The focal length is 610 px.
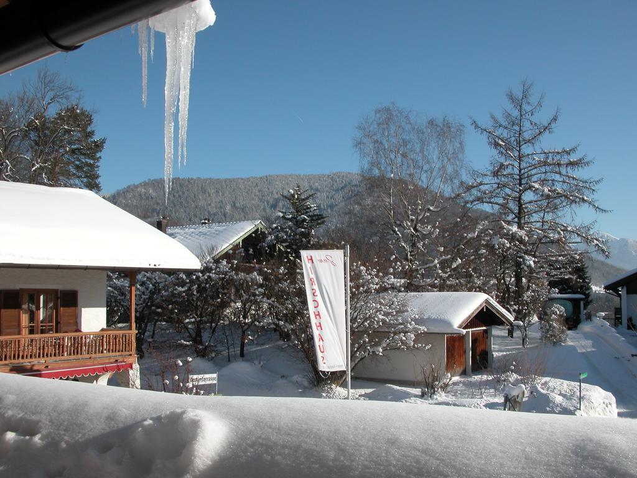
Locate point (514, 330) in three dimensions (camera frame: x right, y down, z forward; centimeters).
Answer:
(1204, 565, 3738)

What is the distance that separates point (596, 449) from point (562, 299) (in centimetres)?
5042

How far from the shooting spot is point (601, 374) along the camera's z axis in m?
23.7

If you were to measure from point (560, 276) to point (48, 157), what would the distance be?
31.1 metres

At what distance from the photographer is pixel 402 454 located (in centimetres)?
271

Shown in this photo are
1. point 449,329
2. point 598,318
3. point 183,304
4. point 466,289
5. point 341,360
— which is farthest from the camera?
point 598,318

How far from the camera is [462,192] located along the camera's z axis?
3550 centimetres

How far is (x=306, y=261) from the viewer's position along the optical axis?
1253 cm

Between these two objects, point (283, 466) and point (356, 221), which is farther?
point (356, 221)

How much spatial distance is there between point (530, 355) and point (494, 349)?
4.17 m

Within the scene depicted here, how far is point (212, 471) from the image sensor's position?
296 cm

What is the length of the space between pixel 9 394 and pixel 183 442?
1.95 metres

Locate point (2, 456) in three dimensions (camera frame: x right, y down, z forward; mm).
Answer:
(-1944, 1338, 3738)

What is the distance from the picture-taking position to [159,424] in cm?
326

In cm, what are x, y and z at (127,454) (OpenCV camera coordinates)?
(-103, 116, 326)

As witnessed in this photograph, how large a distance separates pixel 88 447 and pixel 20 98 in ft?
122

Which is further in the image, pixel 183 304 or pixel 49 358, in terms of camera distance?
pixel 183 304

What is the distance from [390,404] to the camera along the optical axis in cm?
353

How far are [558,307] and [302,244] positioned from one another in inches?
614

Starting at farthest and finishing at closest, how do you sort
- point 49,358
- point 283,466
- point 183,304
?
point 183,304, point 49,358, point 283,466

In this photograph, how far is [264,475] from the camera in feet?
9.36

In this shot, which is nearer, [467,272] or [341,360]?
[341,360]

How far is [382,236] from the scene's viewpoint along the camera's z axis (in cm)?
3772
